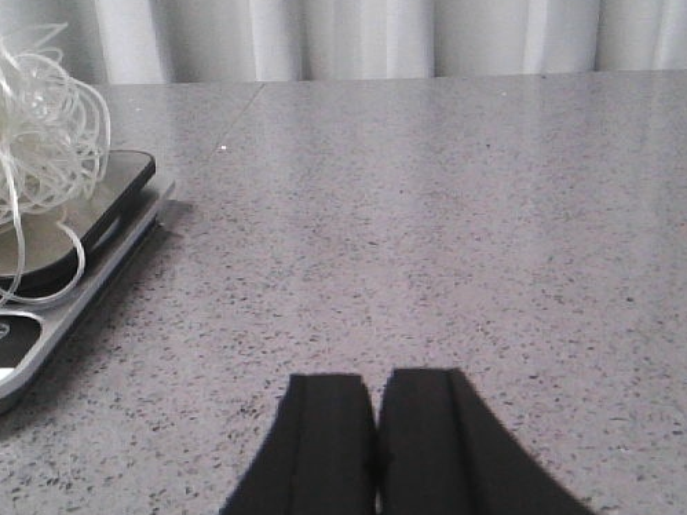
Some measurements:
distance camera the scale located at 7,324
About 26.3 cm.
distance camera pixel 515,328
About 28.1 cm.
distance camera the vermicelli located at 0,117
About 28.9 cm.
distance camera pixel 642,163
About 43.4 cm.
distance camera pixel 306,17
About 68.0 cm.
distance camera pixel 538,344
About 26.9 cm.
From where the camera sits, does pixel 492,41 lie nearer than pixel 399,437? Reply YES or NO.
NO.
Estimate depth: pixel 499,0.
About 65.9 cm.
